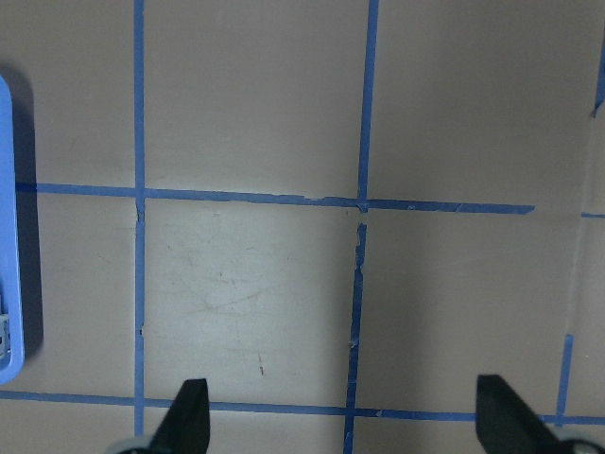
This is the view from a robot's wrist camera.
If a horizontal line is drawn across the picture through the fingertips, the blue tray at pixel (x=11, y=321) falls above it.
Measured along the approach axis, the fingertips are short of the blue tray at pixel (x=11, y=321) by 29.3 cm.
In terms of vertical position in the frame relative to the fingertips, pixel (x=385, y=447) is further down.
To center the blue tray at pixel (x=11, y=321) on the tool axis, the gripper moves 32.5 cm left and 7.4 cm down.
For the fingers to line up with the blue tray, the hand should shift 32.5 cm left.
